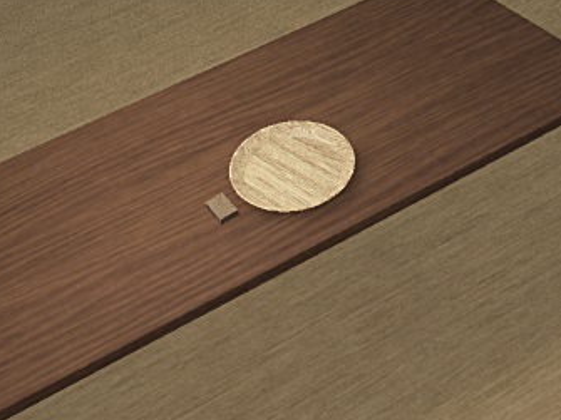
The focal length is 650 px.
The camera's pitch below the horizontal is 49 deg.
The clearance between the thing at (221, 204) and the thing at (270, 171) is 1.9cm.
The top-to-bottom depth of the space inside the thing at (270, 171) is 1.8cm.
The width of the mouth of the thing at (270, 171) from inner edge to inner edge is 21.7cm.
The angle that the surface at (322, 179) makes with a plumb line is 90 deg.
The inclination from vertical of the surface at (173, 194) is 90 deg.
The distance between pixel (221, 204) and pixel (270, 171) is 11.5cm.
